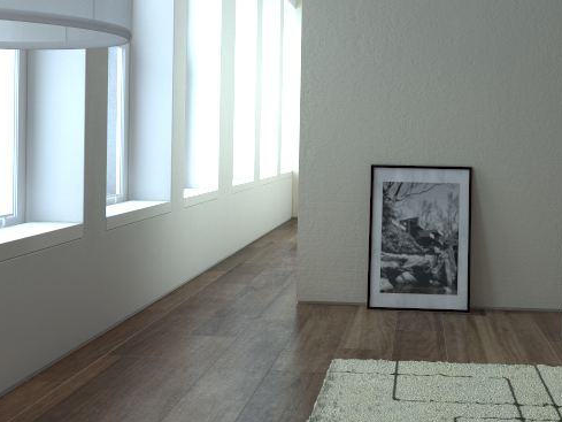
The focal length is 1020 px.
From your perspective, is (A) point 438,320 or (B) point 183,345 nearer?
(B) point 183,345

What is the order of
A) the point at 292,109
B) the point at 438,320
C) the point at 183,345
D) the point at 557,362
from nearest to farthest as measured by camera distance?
1. the point at 557,362
2. the point at 183,345
3. the point at 438,320
4. the point at 292,109

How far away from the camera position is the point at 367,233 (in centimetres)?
712

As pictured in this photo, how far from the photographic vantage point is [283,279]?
8356 mm

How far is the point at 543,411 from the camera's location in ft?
14.3

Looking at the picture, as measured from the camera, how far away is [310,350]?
5.64m

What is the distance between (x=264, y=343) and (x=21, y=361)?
1.48m

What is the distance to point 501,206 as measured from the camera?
22.9ft

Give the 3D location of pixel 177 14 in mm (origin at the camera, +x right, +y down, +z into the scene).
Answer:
(-767, -1462, 7584)

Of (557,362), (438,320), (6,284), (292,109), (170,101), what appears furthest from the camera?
(292,109)

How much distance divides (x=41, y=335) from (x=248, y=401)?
1185mm

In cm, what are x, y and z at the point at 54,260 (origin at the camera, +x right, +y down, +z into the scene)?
(-113, 25, 523)

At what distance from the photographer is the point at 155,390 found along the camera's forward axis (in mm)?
4737

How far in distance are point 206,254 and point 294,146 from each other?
598cm

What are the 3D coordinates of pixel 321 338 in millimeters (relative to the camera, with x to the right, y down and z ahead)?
(237, 740, 5962)

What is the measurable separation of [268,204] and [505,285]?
5702mm

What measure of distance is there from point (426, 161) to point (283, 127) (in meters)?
7.75

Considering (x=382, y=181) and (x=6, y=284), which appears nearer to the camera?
(x=6, y=284)

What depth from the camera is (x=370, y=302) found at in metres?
6.98

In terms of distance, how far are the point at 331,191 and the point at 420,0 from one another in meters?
1.46

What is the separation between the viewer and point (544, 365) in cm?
519

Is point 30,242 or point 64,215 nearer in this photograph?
point 30,242

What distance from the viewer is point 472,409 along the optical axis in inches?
170
